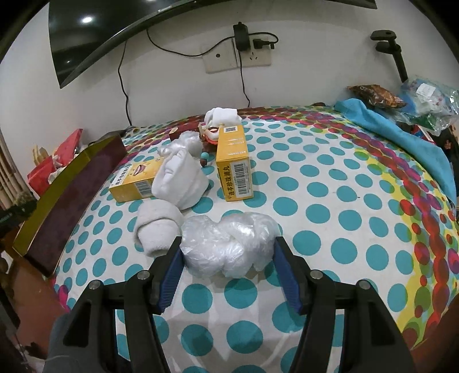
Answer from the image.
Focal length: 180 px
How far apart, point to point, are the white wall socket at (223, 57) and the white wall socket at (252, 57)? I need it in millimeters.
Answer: Somewhere around 75 mm.
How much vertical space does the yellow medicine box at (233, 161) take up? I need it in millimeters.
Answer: It's 50 mm tall.
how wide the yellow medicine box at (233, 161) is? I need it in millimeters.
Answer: Close to 29 mm.
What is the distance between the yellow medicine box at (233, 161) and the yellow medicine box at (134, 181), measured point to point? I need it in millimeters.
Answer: Somewhere around 135 mm.
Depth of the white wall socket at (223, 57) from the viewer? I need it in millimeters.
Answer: About 347 mm from the camera.
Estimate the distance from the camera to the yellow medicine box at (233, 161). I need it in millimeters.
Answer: Looks like 154 mm.
